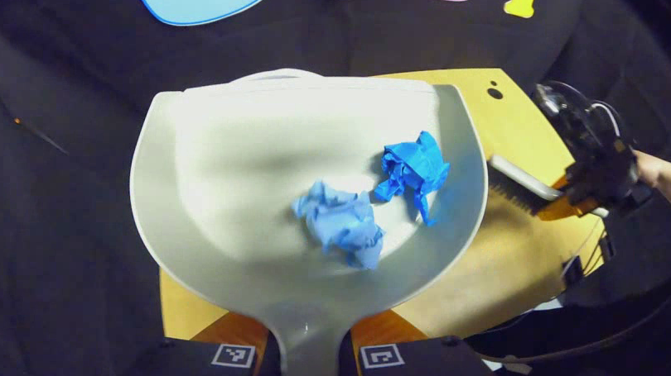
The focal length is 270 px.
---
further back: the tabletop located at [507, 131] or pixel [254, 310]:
The tabletop located at [507, 131]
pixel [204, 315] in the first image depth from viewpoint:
262 mm
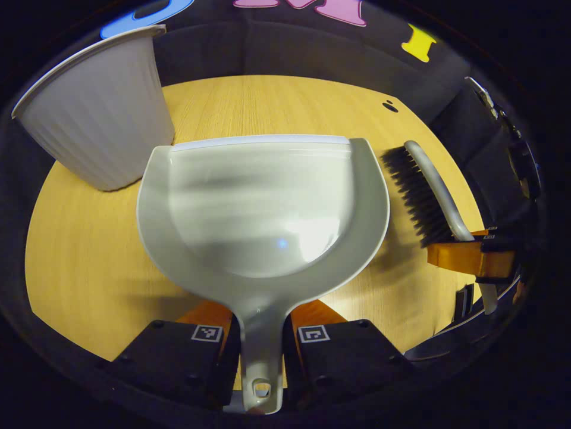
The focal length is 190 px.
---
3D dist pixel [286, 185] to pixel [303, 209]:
25 mm
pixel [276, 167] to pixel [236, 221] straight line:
57 mm
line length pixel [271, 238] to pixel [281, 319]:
67 mm
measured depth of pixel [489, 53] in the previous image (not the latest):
387 mm
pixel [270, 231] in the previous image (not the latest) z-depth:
140 mm
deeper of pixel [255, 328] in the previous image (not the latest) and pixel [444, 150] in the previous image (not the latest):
Pixel [444, 150] in the previous image (not the latest)
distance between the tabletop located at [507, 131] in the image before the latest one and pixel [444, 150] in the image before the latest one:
303 mm
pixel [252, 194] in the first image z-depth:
143 mm
